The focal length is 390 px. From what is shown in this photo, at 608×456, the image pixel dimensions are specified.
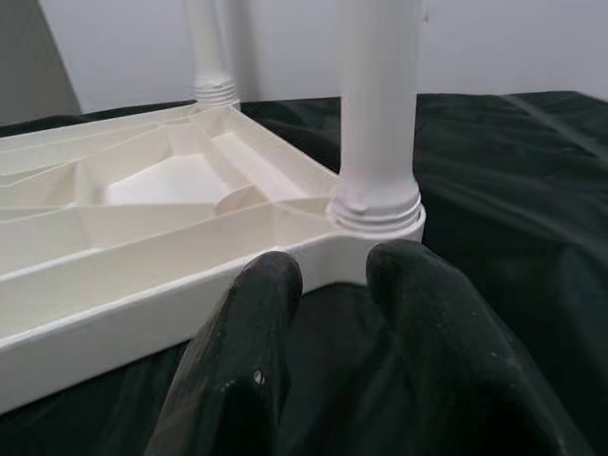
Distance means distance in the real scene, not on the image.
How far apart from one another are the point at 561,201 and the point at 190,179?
30.1cm

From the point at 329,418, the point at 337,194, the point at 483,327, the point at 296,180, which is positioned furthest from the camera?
the point at 296,180

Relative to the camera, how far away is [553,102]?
49.8cm

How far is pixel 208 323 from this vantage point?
0.222 ft

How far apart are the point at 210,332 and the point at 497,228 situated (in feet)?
0.772

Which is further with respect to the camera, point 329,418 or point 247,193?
point 247,193

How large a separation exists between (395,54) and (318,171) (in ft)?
0.355

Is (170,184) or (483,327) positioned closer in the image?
(483,327)

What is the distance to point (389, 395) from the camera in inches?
6.01

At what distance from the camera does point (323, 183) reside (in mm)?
252

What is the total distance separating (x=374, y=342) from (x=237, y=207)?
121 mm

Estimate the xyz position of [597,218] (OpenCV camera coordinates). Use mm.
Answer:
(197, -2, 257)

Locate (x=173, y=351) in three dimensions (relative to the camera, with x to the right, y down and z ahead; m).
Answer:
(-0.063, 0.062, 0.181)

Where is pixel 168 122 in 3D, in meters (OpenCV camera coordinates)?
(-0.142, -0.103, 0.399)

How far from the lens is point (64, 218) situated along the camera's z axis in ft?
0.769

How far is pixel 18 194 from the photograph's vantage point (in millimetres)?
281

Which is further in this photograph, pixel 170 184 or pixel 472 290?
pixel 170 184

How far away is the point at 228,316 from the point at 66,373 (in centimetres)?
14.3

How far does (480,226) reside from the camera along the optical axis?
256mm

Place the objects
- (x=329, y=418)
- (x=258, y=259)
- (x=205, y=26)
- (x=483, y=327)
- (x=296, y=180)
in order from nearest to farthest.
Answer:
(x=483, y=327)
(x=258, y=259)
(x=329, y=418)
(x=296, y=180)
(x=205, y=26)

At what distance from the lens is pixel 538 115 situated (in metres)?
0.457

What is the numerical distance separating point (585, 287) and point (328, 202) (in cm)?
13.8

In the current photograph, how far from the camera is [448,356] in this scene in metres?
0.061
